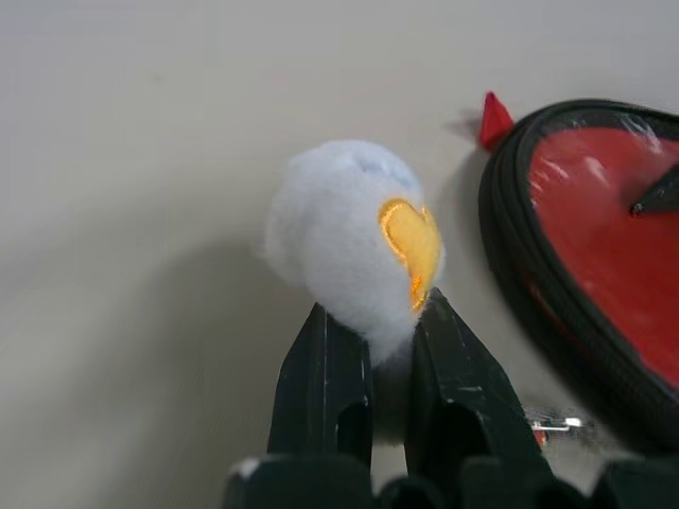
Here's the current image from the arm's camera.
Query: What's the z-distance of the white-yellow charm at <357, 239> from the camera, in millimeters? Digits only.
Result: 68
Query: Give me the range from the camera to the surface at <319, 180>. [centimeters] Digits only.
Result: 7.6
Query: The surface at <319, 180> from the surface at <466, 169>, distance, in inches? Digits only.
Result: 4.2
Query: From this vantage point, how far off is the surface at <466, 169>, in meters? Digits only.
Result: 0.165
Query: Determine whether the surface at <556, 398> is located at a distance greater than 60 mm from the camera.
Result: Yes.
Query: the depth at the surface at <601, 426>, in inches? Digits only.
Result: 4.6
